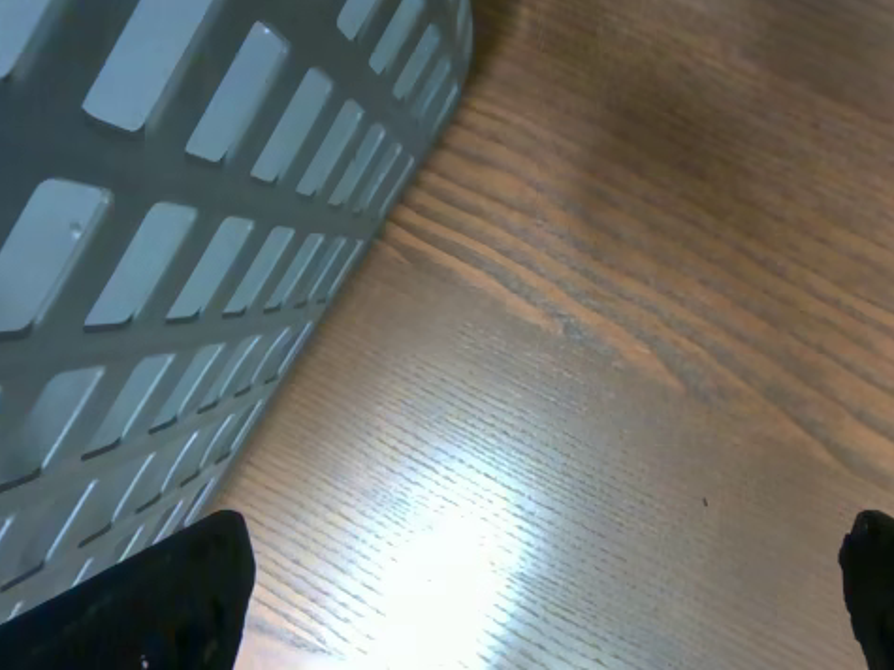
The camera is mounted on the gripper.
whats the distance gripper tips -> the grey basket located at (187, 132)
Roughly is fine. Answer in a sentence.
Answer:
Measured at the fingertips, my distance to the grey basket is 9 centimeters.
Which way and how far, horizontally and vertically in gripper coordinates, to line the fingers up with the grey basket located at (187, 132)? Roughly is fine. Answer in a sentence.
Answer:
The sideways and vertical offset from the gripper's axis to the grey basket located at (187, 132) is 6 centimeters left and 6 centimeters up.
